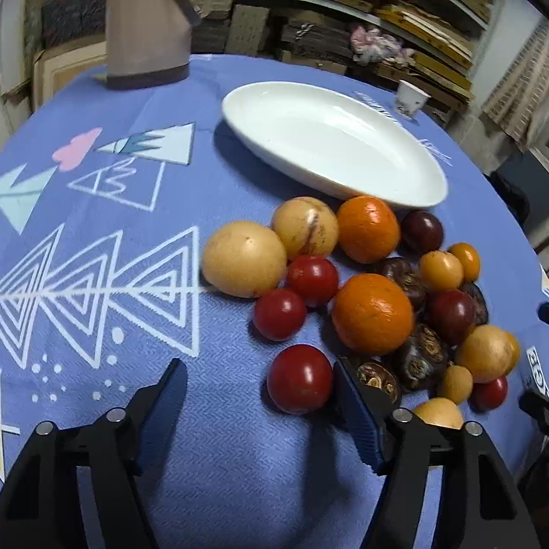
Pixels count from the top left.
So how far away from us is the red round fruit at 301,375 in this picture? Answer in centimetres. 11.0 centimetres
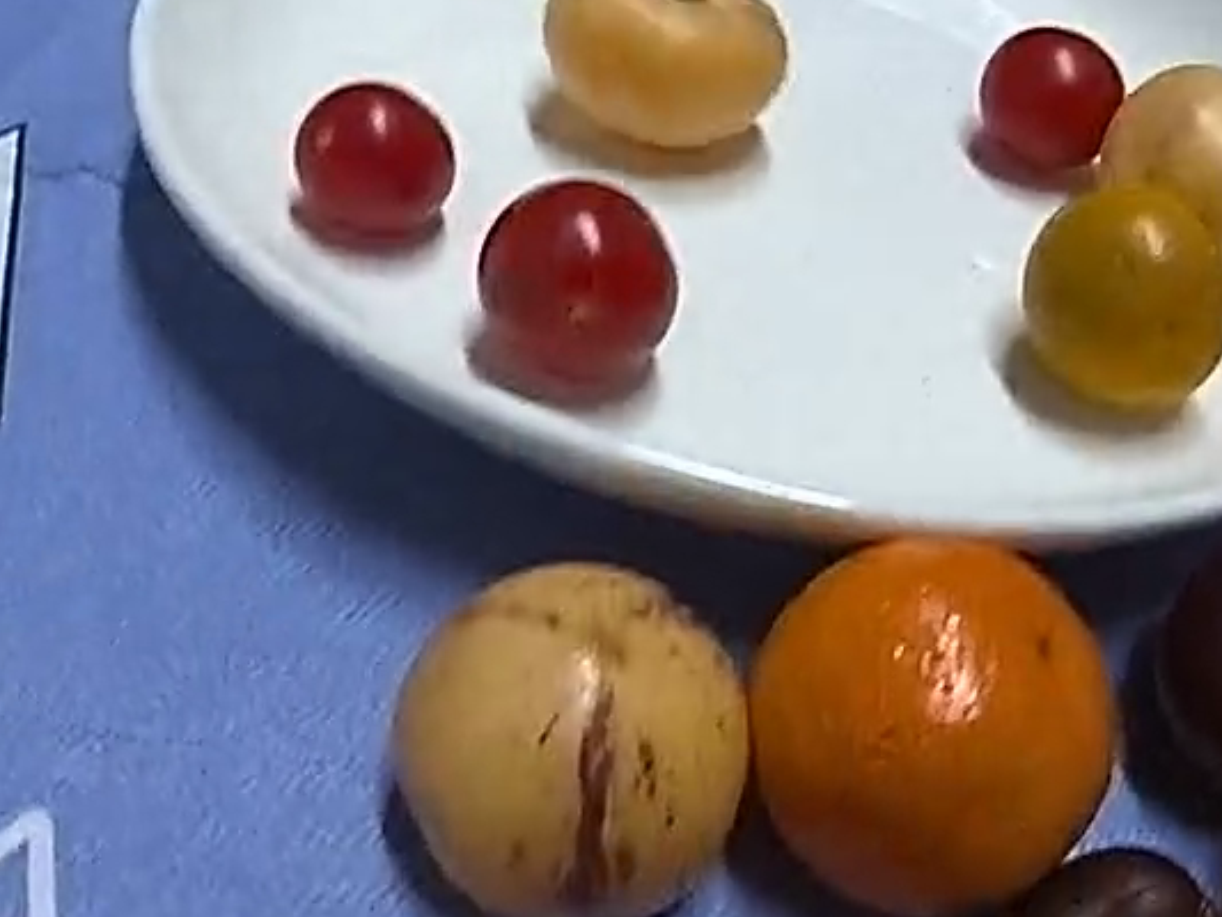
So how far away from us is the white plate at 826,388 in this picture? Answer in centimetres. 22.8 centimetres
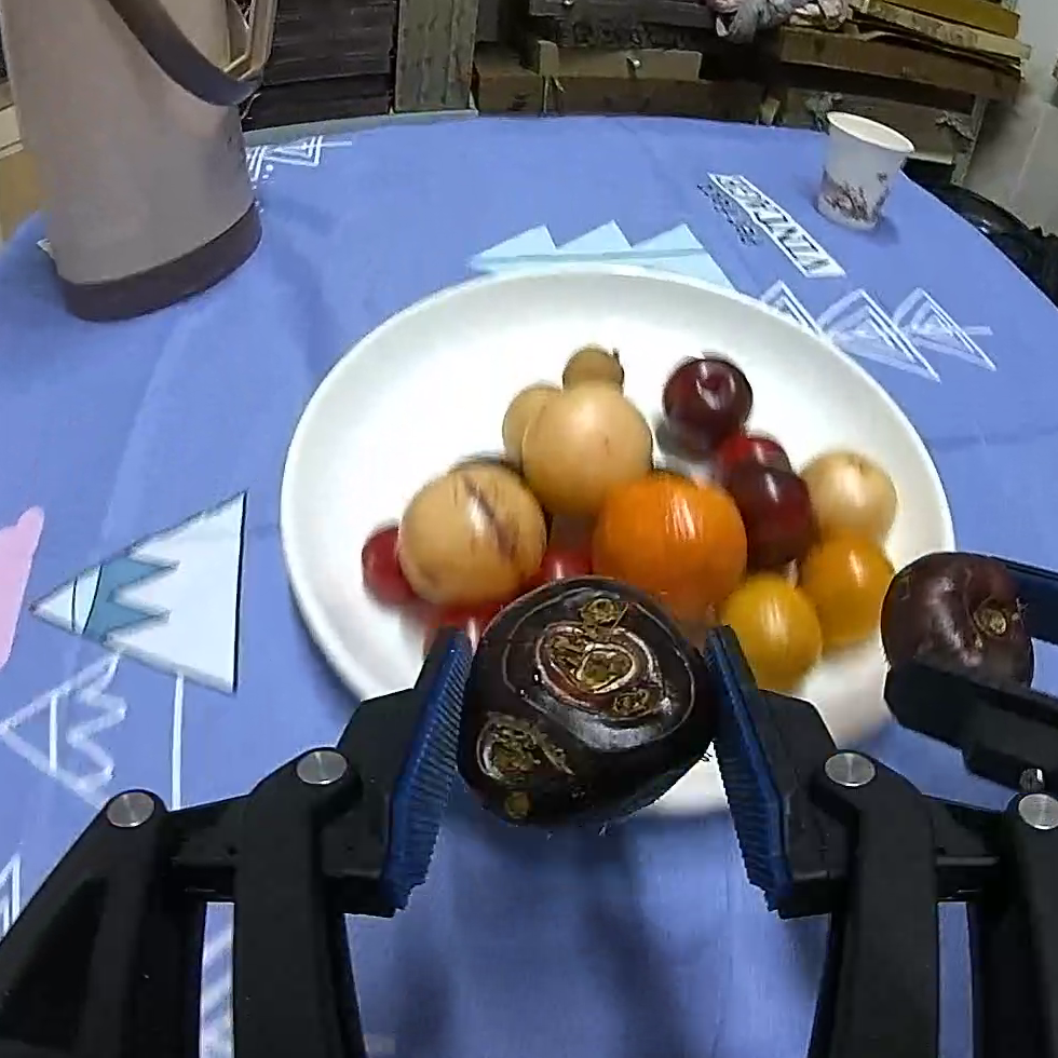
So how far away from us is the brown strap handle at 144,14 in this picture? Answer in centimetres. 22.2 centimetres
